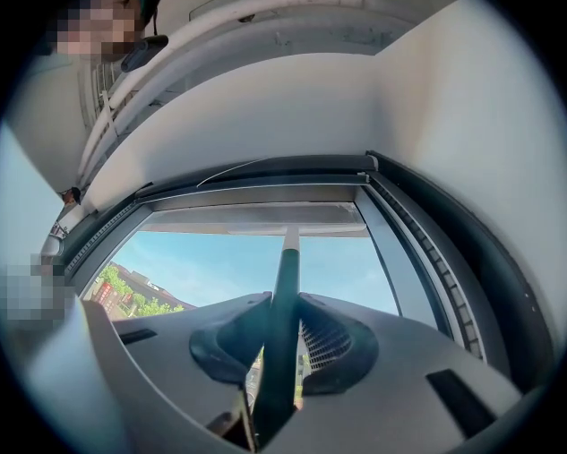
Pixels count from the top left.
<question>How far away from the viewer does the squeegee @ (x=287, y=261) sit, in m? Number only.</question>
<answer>0.129</answer>
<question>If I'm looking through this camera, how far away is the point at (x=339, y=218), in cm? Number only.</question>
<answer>33.3</answer>
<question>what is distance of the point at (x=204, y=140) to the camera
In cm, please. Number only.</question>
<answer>34.2</answer>
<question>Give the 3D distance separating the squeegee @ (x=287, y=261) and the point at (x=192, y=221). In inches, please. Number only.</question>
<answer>16.4</answer>
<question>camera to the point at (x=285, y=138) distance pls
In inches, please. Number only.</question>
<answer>12.6</answer>
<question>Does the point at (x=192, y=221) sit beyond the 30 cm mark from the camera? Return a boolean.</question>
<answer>true</answer>
